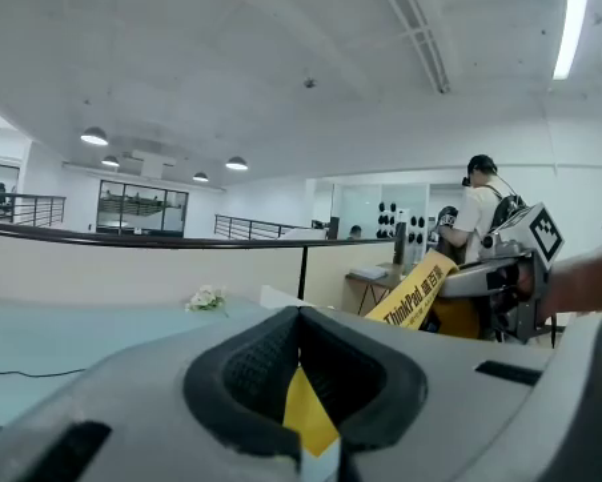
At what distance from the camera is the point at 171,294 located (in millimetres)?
777

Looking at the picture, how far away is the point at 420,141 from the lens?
2717 mm

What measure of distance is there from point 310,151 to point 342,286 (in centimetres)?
339.3

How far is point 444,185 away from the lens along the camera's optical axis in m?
4.072

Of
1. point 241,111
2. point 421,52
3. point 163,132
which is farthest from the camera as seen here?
point 163,132

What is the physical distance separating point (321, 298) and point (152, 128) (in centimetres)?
572.9

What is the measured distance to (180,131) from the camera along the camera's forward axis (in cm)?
430.9

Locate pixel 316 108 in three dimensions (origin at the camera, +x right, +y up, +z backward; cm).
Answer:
(35.4, 285.7, -374.6)

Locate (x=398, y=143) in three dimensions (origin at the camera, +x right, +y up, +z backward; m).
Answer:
(1.687, 1.612, -2.948)

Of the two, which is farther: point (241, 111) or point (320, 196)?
point (320, 196)

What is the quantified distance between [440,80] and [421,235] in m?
3.408

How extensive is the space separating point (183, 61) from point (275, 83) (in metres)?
1.637

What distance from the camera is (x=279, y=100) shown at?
3.398 m

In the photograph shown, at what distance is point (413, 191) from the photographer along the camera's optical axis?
4.563 m

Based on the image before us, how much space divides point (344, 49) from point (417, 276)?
3.370m

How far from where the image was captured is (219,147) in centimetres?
517.5

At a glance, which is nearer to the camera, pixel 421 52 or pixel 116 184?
pixel 421 52

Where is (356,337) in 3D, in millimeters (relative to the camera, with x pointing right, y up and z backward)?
(22, -40, -79)

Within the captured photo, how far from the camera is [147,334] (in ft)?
1.735

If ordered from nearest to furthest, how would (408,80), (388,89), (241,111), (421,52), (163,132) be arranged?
(421,52), (408,80), (388,89), (241,111), (163,132)

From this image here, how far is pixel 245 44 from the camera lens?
1969 millimetres

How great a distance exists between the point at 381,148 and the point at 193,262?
11.351 feet

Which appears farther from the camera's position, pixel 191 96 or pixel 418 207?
pixel 418 207
